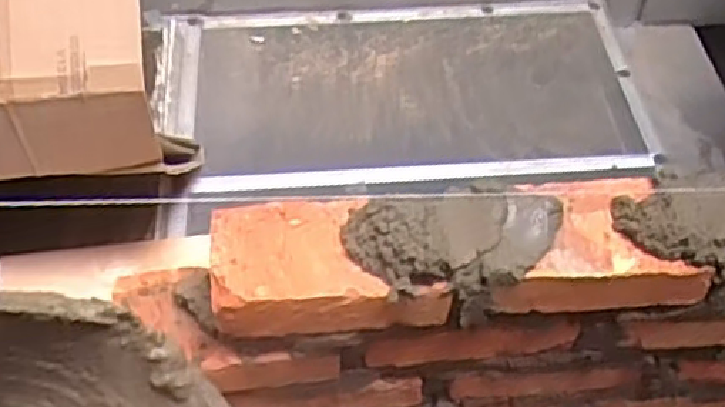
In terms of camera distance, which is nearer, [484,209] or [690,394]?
[484,209]

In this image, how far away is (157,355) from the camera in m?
0.451

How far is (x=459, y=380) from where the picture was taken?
79.6cm

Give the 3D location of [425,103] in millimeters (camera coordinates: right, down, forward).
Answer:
(120, -193, 1690)

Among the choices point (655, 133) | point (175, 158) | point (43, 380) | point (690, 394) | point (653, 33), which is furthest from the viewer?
point (653, 33)

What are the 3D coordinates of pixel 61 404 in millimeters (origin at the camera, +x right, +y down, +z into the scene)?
(-155, 104, 456)

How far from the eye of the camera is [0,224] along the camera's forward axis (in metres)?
1.493

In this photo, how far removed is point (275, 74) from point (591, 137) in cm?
62.6

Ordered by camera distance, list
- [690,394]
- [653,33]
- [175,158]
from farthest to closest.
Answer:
[653,33]
[175,158]
[690,394]

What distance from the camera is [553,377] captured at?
80.0cm

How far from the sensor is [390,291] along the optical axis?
0.664 m

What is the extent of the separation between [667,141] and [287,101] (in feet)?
2.378

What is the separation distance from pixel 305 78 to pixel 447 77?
281mm

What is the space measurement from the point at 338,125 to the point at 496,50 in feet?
1.187

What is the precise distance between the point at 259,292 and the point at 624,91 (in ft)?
4.051

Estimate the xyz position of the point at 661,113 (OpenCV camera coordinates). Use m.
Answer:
(0.577, -0.174, 1.695)

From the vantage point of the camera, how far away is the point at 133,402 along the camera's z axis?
46.4cm

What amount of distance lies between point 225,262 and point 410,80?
1106 millimetres

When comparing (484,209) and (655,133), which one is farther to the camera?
(655,133)

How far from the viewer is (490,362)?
2.522 ft

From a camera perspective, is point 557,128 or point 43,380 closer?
point 43,380

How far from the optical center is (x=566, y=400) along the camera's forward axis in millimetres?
841

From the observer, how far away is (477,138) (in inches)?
64.27
